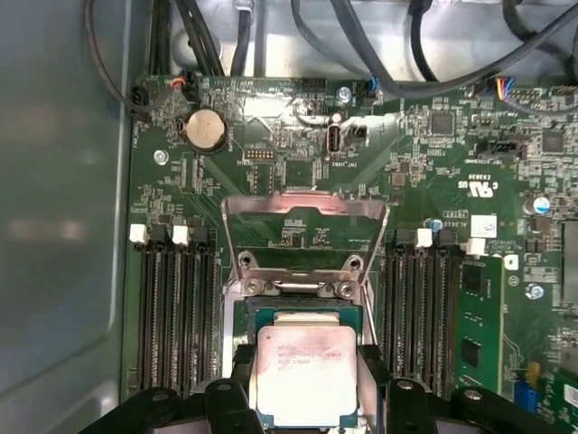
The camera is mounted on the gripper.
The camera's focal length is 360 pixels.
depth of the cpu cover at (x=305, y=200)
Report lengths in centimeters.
18.3 centimeters
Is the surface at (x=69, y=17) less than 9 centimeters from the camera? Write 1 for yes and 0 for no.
0
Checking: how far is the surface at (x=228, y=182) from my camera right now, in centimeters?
18.6 centimeters
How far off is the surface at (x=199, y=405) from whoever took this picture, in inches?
4.2 inches
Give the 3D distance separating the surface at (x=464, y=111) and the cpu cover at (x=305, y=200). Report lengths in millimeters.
95 millimeters
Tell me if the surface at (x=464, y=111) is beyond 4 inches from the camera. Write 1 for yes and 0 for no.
1
